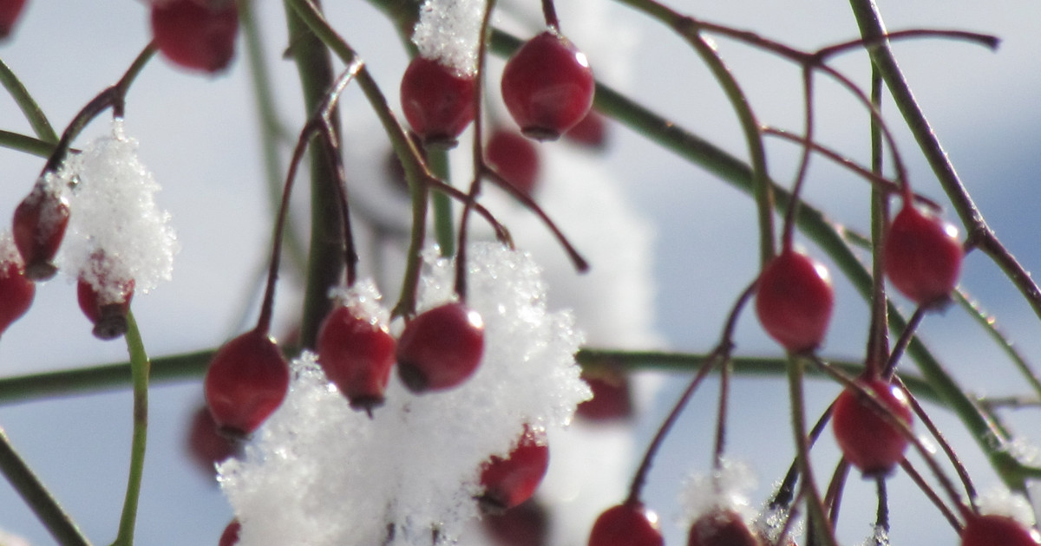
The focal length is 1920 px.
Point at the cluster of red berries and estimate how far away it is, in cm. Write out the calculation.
Location: (344, 362)
Opposite edges: (205, 389), (482, 334)
Size in pixels = sqrt((482 - 205)^2 + (389 - 334)^2) = 282 px
Physical size: about 2.4 cm
Distance from the camera = focal length * physical size / size in pixels = 1920 * 2.4 / 282 = 16.3 cm
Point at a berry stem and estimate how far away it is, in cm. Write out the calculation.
Location: (876, 246)
Opposite edges: (876, 68), (876, 374)
Size in pixels = 374 - 68 = 306 px
Physical size: about 2.8 cm
Distance from the camera = focal length * physical size / size in pixels = 1920 * 2.8 / 306 = 17.6 cm
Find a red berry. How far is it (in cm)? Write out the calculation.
Location: (547, 87)
Opposite edges: (543, 139), (552, 30)
Size in pixels = sqrt((552 - 543)^2 + (139 - 30)^2) = 109 px
Physical size: about 1.0 cm
Distance from the camera = focal length * physical size / size in pixels = 1920 * 1.0 / 109 = 17.6 cm
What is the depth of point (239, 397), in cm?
16.9
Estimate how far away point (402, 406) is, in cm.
16.9
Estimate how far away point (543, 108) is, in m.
0.18
